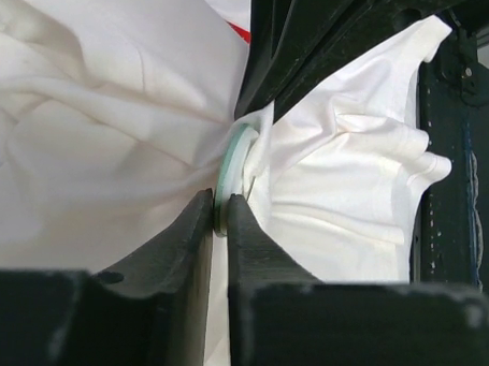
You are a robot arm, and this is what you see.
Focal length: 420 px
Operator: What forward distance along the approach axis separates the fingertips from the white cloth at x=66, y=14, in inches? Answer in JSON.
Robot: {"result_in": 3.2}
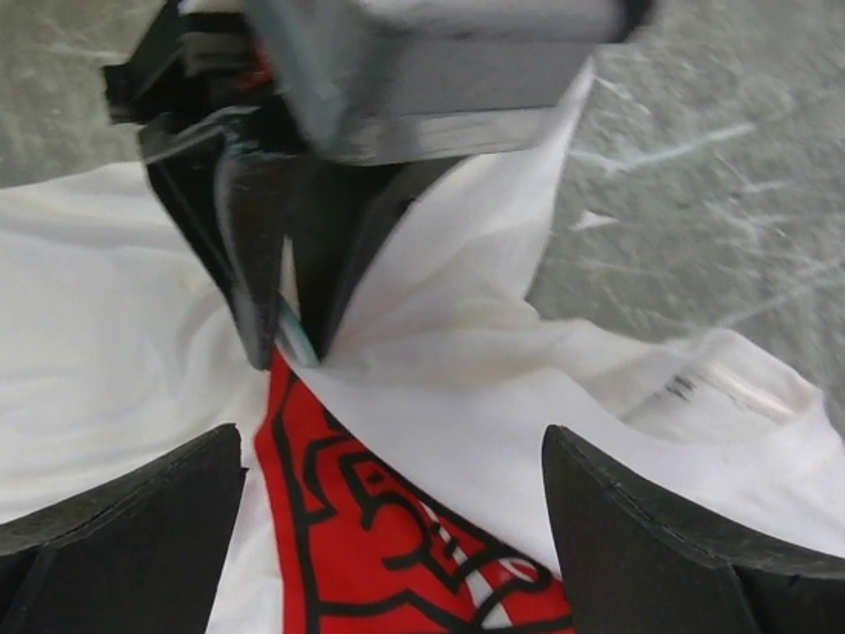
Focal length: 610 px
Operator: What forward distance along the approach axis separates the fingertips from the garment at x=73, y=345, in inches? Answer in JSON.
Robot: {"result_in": 5.4}
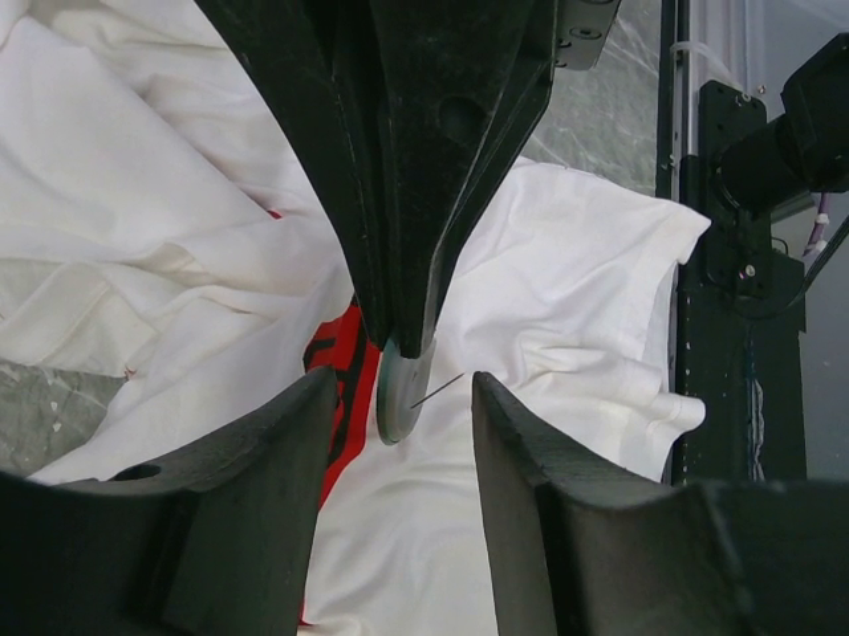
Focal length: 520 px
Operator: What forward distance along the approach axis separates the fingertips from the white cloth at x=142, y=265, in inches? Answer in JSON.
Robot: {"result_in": 4.0}
